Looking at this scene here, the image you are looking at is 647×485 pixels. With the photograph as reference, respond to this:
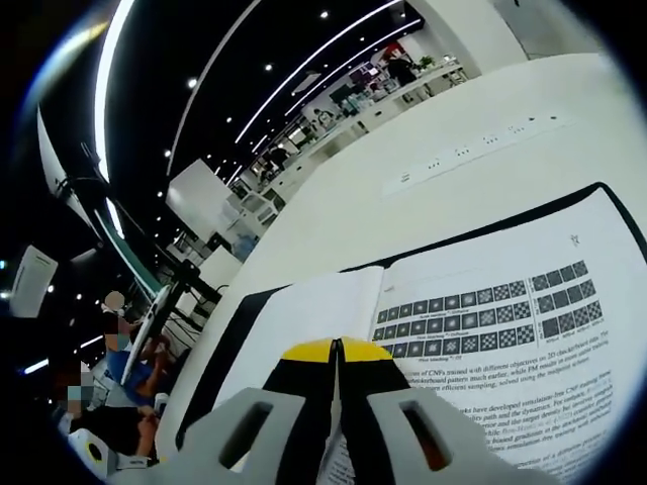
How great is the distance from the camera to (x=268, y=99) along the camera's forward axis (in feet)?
13.727

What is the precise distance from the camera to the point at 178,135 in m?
2.548

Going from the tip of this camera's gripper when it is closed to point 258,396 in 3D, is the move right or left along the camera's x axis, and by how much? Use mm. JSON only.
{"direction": "left", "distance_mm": 28}

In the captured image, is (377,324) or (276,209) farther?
(276,209)

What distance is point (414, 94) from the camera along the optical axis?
3158 millimetres

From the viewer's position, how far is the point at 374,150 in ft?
1.559

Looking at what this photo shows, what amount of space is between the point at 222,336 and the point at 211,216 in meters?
4.260

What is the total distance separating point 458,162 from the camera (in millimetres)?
196

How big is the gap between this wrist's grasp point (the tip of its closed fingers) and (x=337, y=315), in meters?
0.032

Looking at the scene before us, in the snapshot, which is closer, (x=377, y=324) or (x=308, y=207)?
(x=377, y=324)

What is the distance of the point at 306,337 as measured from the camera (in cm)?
16.1

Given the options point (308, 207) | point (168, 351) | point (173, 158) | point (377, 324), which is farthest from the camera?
point (173, 158)

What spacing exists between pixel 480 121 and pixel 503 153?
0.127 m

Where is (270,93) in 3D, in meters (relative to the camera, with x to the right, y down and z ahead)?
(-1.497, -3.760, 4.044)

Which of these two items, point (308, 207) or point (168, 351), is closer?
point (308, 207)

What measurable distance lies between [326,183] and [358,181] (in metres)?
0.195

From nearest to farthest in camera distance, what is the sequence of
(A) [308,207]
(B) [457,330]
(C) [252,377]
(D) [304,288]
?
1. (B) [457,330]
2. (C) [252,377]
3. (D) [304,288]
4. (A) [308,207]

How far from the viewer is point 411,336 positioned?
0.329 feet

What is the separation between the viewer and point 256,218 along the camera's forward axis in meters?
3.225

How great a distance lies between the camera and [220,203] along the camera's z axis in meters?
4.012

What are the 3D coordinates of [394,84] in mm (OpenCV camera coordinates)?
(1250, -3262, 3201)

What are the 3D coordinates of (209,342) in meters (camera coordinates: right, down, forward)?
(-0.235, 0.181, 0.334)

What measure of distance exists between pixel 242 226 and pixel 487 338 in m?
4.191

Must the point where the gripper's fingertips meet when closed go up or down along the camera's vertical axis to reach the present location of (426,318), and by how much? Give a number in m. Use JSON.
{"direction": "up", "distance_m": 0.024}

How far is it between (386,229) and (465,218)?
83mm

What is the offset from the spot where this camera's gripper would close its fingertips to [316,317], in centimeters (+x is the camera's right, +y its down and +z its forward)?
(-1.7, -0.3, 4.8)

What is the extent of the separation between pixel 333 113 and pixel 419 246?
245.37 inches
